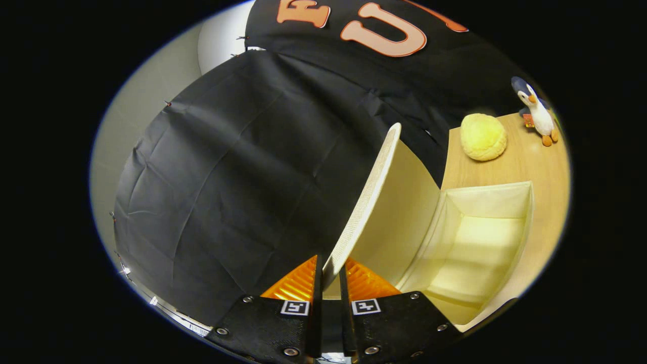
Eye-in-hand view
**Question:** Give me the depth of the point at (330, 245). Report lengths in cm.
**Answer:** About 67.0cm

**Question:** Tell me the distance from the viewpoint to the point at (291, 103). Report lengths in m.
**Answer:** About 0.687m

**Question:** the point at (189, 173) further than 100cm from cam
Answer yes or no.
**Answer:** No

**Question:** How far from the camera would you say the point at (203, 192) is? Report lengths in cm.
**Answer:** About 51.4cm

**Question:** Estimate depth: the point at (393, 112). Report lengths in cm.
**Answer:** About 81.6cm

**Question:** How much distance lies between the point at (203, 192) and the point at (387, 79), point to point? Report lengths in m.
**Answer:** About 1.075m

